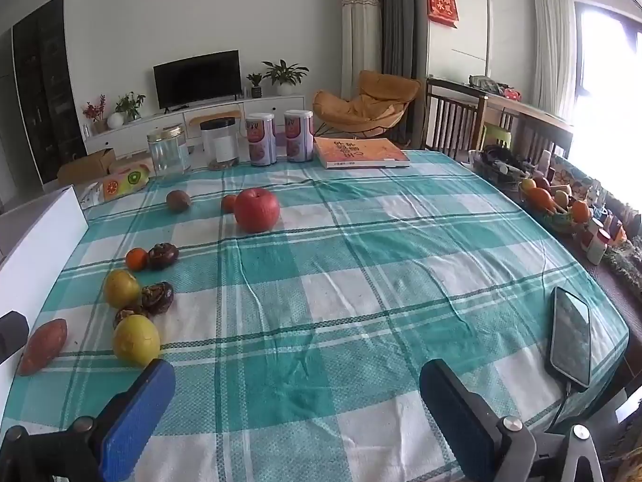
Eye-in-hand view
Input: If a detector's box for the yellow-green fruit @ (135, 335) landed squarely on the orange book, is the box displaced to the right or left of where it belongs?
Output: Right
Input: When the wrist drifts left in the image from above the red apple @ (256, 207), is it going away from or toward the yellow-green fruit @ (135, 335)?
Output: Toward
Input: Dragging both straight at the camera, does the yellow-green fruit @ (135, 335) reach it after the red apple?
Output: No
Input: If the arm drove the camera straight at either of the orange book or the red apple at the same speed, which would leave less time to stop before impact?
Output: The red apple
Input: To shrink the gap between the orange book and the brown oval fruit @ (49, 330), which way in the picture should the orange book be slid, left or right?
Output: Left
Input: Discarding the one that sits lower in the picture, which of the brown oval fruit @ (49, 330) or the orange book is kept?
Output: The orange book
